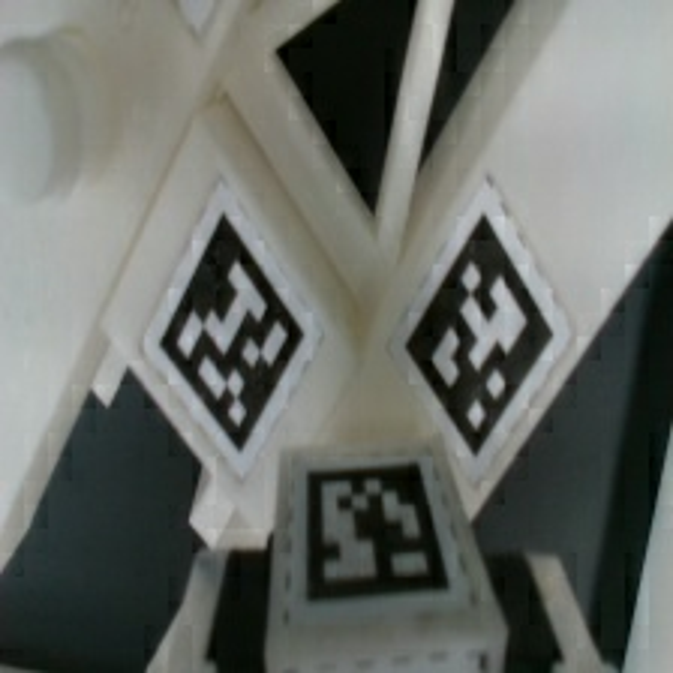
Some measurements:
(1) Need depth of the point at 220,94 from the camera. [metres] Digits only.
Solution: 0.089
(2) Need depth of the point at 386,344 from the camera. [metres] Digits only.
Solution: 0.088
(3) Need depth of the point at 169,274 from the camera. [metres] Digits only.
Solution: 0.088
(4) Need depth of the point at 557,58 from the camera. [metres] Digits only.
Solution: 0.078
(5) Need depth of the point at 124,34 from the camera. [metres] Digits only.
Solution: 0.081
(6) Need depth of the point at 626,175 from the camera. [metres] Digits only.
Solution: 0.081
(7) How far away from the viewer does the point at 289,226 sit? [metres] Digits only.
Solution: 0.089
